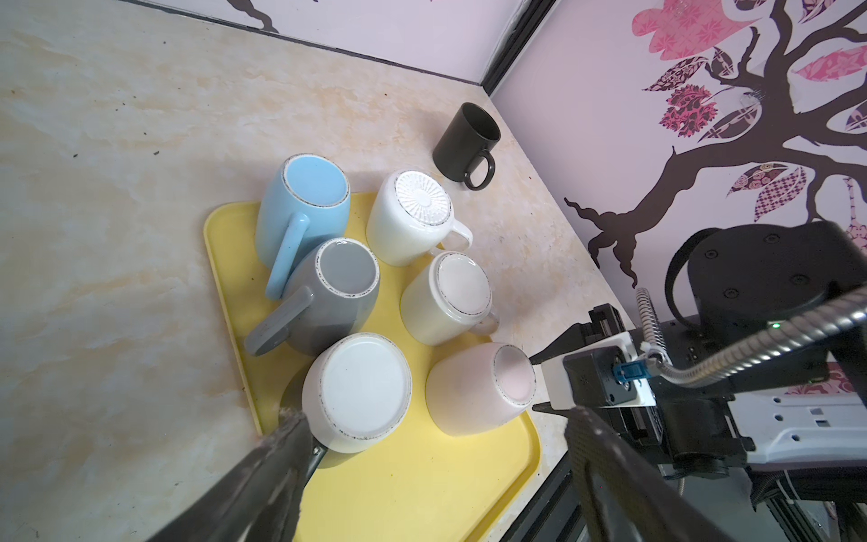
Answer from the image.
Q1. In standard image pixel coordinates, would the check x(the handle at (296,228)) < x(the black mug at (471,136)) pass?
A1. Yes

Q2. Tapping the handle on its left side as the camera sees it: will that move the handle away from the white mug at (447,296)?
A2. No

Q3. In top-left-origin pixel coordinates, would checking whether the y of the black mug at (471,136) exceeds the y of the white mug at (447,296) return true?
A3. No

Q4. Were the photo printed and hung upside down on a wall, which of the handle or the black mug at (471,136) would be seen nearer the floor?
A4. The black mug

